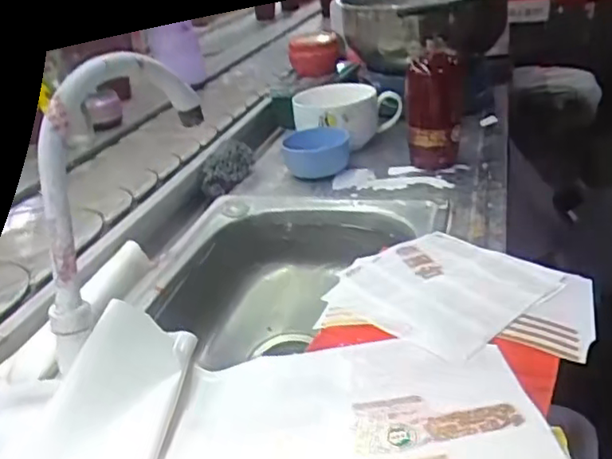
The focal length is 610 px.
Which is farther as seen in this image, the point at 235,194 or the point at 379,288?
the point at 235,194

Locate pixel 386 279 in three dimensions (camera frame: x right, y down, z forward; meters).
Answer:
(0.087, 0.054, 0.658)

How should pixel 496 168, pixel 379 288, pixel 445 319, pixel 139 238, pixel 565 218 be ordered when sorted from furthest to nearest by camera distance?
1. pixel 565 218
2. pixel 496 168
3. pixel 139 238
4. pixel 379 288
5. pixel 445 319

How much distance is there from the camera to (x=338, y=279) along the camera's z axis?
66.8 centimetres

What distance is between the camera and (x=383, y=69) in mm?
1158

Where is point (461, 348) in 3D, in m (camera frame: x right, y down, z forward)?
(0.139, 0.107, 0.542)

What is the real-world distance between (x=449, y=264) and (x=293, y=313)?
206 mm

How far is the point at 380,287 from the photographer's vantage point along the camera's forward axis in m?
0.651

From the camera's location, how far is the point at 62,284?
511 millimetres

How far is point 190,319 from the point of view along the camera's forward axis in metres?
0.861

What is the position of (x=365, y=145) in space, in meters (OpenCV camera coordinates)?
(0.101, -0.143, 1.028)

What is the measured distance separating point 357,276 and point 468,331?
15.6cm

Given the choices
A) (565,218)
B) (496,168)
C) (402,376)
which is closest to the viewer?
(402,376)

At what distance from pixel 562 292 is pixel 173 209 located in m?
0.525

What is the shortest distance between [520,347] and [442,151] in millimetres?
446

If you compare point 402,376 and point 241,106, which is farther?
point 241,106

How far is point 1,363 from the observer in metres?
0.558

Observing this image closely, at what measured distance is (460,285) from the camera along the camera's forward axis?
631 mm

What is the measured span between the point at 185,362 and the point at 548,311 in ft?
1.137

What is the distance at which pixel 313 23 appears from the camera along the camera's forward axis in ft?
6.104

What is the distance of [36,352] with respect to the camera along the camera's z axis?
56.1cm

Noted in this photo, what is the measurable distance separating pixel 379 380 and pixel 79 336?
264 millimetres
